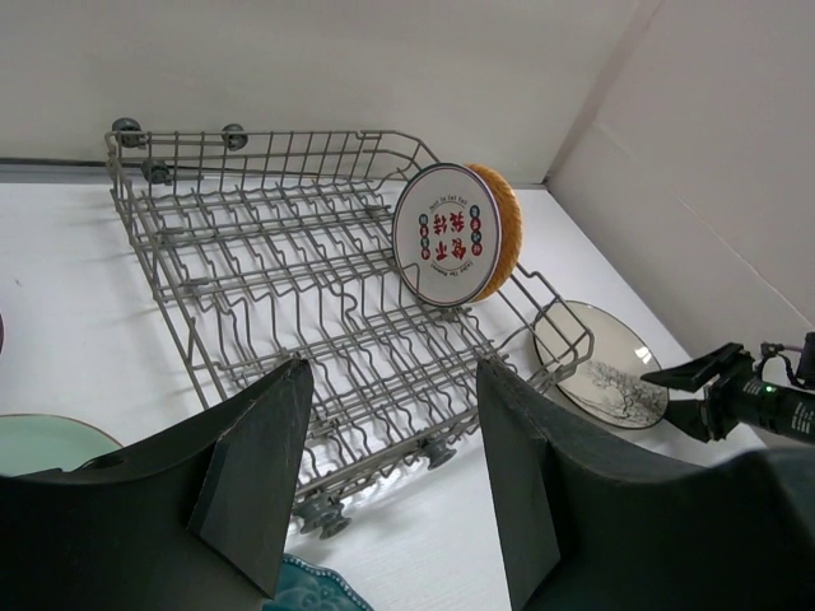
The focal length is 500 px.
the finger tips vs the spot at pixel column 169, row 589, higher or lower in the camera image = higher
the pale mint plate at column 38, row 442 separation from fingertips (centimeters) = 38
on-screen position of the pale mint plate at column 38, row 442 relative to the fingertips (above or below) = below
